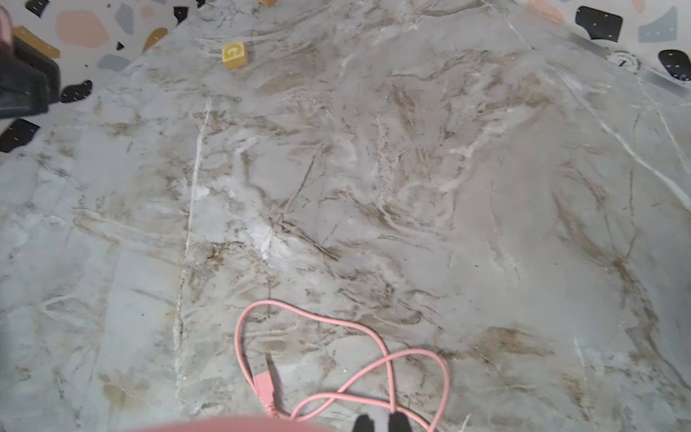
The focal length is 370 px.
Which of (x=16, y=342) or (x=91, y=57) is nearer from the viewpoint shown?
(x=16, y=342)

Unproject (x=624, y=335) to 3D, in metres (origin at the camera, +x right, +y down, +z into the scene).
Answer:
(0.240, 0.096, 0.293)

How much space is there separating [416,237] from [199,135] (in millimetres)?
303

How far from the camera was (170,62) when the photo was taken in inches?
21.82

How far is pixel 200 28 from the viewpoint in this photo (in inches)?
22.51

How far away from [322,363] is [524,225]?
9.08 inches

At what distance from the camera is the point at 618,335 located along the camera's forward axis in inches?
11.59

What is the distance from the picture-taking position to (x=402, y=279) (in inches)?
14.01

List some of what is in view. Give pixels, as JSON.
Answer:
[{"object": "pink cable", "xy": [264, 387]}]

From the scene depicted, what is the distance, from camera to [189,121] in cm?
50.2

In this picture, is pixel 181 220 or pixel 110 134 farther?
pixel 110 134

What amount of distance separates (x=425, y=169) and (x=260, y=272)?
20.2 centimetres

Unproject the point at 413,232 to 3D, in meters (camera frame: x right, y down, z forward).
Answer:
(0.071, 0.016, 0.373)

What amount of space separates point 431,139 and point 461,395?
25.0cm

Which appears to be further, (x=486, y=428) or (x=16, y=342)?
(x=16, y=342)

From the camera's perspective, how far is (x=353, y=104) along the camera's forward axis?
0.456 meters

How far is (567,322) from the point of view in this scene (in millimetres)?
308

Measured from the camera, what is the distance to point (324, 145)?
0.440m
